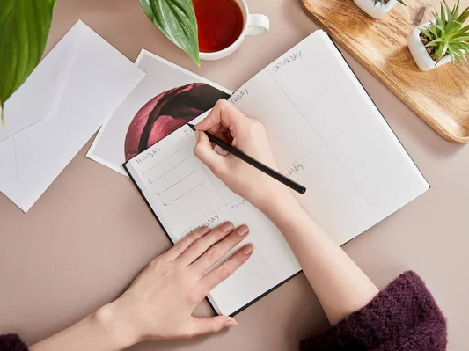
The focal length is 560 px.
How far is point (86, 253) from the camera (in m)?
0.688
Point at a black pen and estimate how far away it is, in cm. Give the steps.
Position in the image: (254, 163)
Endpoints: (187, 123), (304, 192)
Apparent size = √((304 − 187)² + (192 − 123)²) = 136 px
Real size ≈ 15.2 cm
Depth = focal length × real size / apparent size = 560 × 15.2 / 136 = 62.6 cm
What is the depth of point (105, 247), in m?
0.689
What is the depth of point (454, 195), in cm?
69.4
